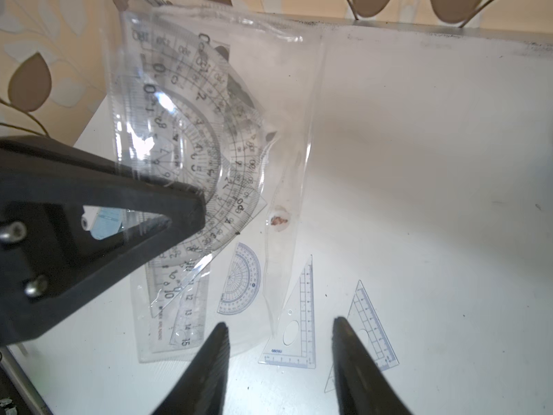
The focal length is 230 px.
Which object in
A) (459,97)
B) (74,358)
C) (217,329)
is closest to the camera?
(217,329)

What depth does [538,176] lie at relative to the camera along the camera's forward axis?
255 mm

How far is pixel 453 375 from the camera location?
0.230 meters

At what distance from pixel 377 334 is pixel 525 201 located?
0.209m

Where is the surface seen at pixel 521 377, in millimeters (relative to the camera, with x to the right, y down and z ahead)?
(225, 146, 217)

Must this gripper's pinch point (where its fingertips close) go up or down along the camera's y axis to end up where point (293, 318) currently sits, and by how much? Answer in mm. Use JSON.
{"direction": "down", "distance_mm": 76}

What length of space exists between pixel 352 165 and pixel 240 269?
0.668ft

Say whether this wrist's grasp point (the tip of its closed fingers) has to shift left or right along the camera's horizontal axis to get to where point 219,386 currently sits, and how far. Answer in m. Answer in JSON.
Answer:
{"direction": "left", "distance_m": 0.021}

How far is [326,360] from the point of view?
26.2 cm

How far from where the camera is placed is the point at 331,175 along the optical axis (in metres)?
0.322

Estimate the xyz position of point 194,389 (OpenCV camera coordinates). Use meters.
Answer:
(-0.023, 0.047, 0.065)

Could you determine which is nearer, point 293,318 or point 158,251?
point 158,251

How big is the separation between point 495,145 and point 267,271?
1.019ft

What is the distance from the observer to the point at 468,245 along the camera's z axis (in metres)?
0.256

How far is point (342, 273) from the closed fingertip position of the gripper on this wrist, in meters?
0.205

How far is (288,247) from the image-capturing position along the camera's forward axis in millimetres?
310

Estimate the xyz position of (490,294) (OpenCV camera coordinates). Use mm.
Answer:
(219, 83, 239)

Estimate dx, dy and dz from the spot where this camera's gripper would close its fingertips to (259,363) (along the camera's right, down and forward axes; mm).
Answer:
(-21, 125, 184)

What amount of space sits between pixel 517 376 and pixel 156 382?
0.398 metres

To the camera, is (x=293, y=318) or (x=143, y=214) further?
(x=293, y=318)

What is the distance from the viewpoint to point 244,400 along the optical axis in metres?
0.273

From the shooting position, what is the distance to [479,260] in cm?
25.0

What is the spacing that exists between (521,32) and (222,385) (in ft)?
1.666

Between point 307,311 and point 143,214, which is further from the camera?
point 307,311

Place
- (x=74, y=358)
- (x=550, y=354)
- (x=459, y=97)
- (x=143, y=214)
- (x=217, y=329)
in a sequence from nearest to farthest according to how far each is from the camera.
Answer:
1. (x=217, y=329)
2. (x=143, y=214)
3. (x=550, y=354)
4. (x=459, y=97)
5. (x=74, y=358)

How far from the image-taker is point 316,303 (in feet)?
0.924

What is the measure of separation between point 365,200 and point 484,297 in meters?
0.149
